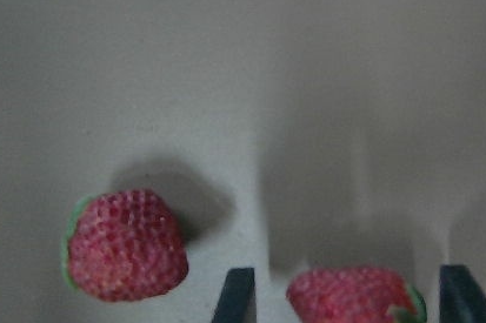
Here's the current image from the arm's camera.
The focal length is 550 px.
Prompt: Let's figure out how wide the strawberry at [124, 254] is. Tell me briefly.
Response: About 3cm, judging by the image.

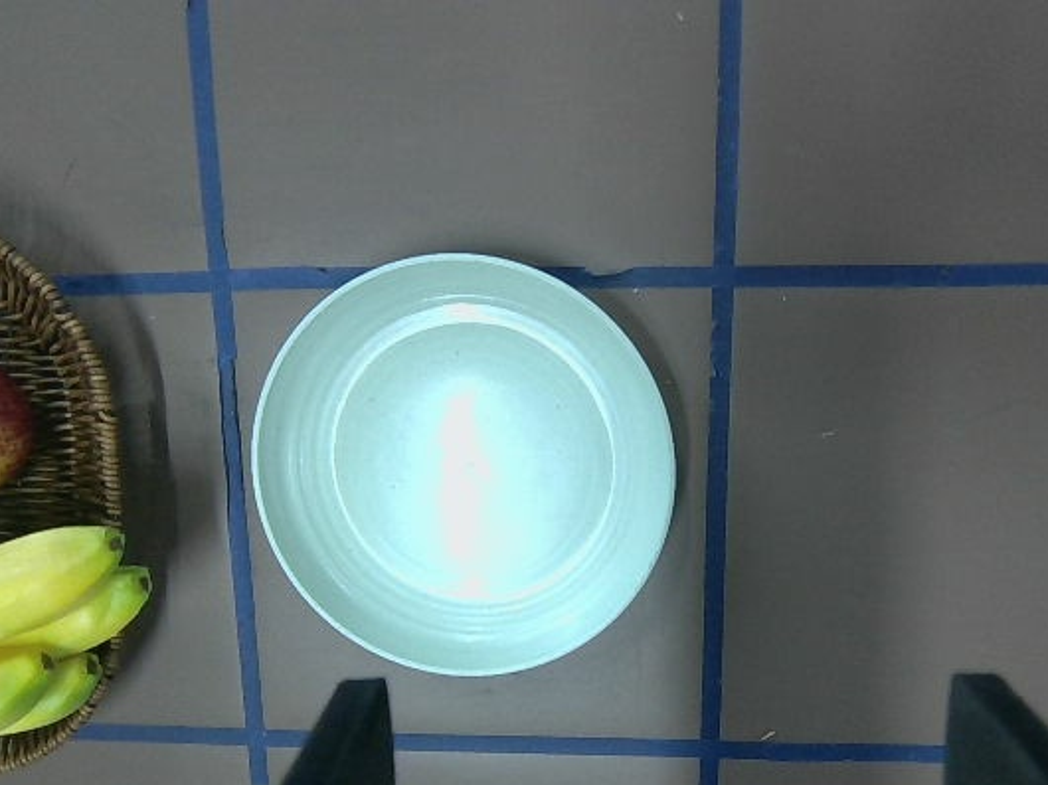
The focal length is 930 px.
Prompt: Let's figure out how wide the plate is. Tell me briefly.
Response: About 19cm, judging by the image.

